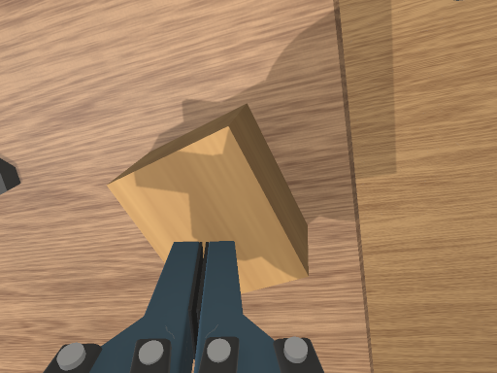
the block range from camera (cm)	9.8
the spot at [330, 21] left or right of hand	right
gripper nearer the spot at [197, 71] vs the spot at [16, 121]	spot at [197, 71]
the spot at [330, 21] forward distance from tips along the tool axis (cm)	3.9
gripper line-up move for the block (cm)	right by 0.5, then up by 1.7
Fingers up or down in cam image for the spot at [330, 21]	up
